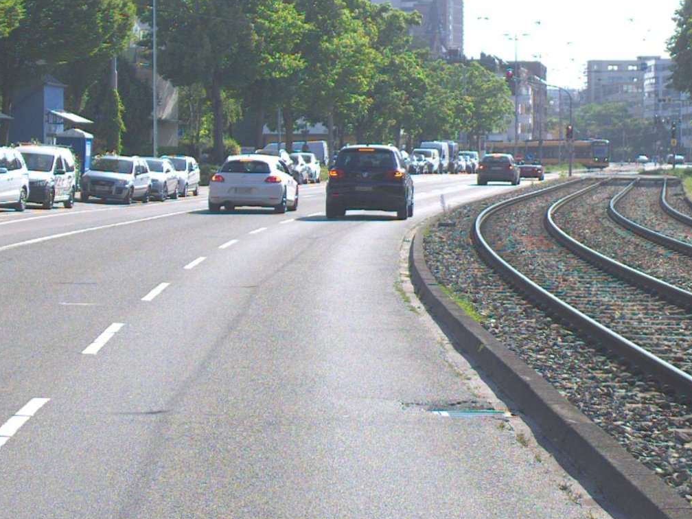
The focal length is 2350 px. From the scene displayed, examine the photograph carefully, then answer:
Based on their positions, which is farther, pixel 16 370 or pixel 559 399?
pixel 16 370

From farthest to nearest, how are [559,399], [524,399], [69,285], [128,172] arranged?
[128,172]
[69,285]
[524,399]
[559,399]

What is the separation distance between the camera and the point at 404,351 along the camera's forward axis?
18.0 m

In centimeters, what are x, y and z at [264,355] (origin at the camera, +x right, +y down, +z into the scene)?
(-60, 70, 1727)

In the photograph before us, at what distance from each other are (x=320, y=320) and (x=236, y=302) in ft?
7.45

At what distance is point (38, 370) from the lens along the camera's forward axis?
15880 millimetres

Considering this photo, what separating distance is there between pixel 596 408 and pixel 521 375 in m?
2.59

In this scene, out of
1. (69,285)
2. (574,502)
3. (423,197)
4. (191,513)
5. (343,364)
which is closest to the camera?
(191,513)

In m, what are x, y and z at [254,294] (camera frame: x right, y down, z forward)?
(-0.93, 0.36, 23.99)

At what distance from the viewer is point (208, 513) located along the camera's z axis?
9785 mm

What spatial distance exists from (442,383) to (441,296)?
29.5 ft

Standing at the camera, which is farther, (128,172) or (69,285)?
(128,172)

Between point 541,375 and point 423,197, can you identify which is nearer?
point 541,375

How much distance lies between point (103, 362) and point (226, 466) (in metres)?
5.45

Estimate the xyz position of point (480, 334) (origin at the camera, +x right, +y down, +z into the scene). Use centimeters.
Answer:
(111, 62, 1962)

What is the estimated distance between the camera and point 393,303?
76.3 feet

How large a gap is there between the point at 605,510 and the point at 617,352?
24.7 ft

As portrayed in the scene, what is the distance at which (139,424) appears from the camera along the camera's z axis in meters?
13.0

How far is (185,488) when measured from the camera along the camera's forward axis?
1055 cm

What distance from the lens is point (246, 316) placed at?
20996 mm

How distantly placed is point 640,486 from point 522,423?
317 cm

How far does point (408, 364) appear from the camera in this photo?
16978mm

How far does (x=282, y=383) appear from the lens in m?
15.4
